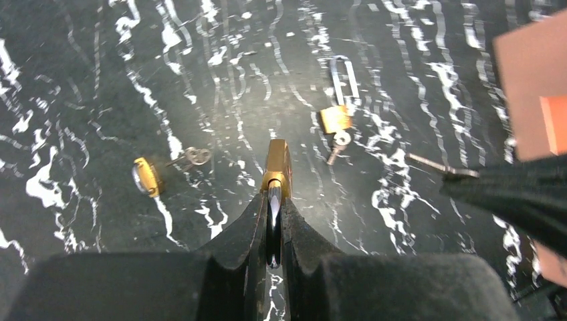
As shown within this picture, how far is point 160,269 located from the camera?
1.27 inches

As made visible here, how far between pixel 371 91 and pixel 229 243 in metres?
0.292

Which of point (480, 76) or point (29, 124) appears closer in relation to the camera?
point (29, 124)

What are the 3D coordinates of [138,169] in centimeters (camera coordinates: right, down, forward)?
(-12.4, 0.6, 25.5)

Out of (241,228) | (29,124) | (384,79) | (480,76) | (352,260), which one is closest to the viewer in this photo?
(352,260)

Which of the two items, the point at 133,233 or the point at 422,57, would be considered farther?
the point at 422,57

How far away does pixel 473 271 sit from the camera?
0.032m

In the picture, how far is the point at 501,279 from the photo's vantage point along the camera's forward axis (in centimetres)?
37.6

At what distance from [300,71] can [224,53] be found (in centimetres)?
8.2

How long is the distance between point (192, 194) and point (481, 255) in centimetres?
36.6

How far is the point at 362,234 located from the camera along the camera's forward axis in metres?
0.335

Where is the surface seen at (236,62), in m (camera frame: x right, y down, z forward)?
(-0.043, -0.103, 0.297)

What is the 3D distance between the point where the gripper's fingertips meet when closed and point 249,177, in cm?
15.9

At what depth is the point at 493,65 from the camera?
35.4cm

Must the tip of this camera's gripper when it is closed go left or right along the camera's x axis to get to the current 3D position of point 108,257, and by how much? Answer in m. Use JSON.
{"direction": "left", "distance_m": 0.017}

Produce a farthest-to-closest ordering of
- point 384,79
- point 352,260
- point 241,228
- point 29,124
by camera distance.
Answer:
1. point 384,79
2. point 29,124
3. point 241,228
4. point 352,260

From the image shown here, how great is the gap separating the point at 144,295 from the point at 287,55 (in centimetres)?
30.5

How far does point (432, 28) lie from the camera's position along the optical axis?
336 mm

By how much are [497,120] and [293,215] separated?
37.8cm

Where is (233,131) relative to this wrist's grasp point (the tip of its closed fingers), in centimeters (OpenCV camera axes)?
(-4.4, -5.1, 15.1)

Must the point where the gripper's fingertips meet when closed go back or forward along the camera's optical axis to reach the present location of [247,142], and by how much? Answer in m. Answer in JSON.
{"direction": "forward", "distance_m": 0.154}

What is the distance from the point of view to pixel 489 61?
35.2cm

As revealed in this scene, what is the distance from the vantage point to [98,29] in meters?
0.271

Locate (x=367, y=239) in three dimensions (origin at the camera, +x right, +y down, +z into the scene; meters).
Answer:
(0.104, 0.088, 0.336)

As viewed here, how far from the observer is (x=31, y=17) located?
0.853 feet

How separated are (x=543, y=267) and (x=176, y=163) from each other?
1.595 feet
